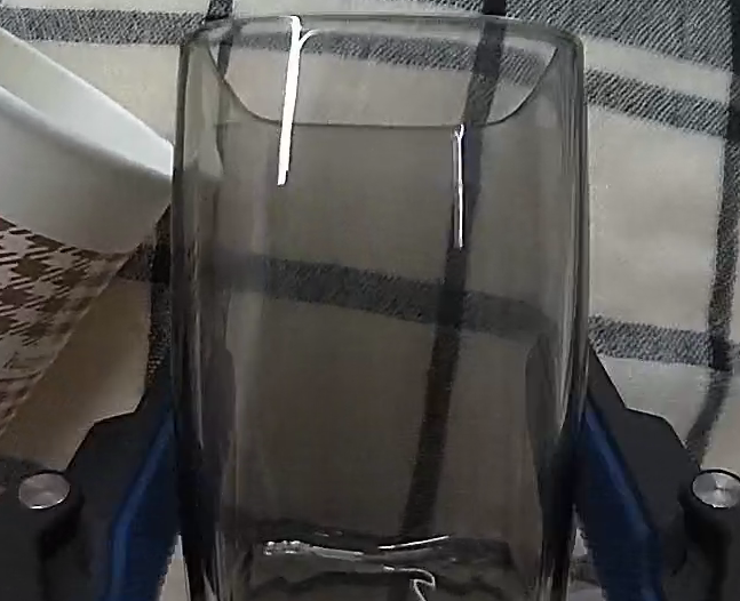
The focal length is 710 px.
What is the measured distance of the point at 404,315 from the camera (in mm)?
90

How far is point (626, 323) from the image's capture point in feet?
0.47

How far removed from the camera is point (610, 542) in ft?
0.28

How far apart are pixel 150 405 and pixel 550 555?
62mm

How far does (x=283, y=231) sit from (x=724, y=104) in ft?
0.37

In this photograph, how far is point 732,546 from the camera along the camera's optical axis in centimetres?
7.0

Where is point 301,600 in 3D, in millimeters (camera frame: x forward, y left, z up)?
(92, 9, -42)

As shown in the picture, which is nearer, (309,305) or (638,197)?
(309,305)

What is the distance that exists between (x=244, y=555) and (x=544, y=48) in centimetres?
8.0

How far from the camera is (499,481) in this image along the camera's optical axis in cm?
9.2

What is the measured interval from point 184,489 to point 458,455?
0.127ft

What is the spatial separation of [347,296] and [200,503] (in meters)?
0.04

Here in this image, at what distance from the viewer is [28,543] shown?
0.07m

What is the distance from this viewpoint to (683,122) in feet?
0.47

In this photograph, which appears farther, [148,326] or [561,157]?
[148,326]

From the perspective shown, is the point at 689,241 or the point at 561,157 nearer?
the point at 561,157

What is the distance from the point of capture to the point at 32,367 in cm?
11.1

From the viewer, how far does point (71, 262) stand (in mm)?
100

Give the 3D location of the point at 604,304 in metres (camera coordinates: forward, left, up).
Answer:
(0.144, -0.049, -0.002)

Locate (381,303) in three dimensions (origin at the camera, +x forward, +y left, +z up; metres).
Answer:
(0.090, -0.001, 0.000)

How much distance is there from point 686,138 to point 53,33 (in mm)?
149
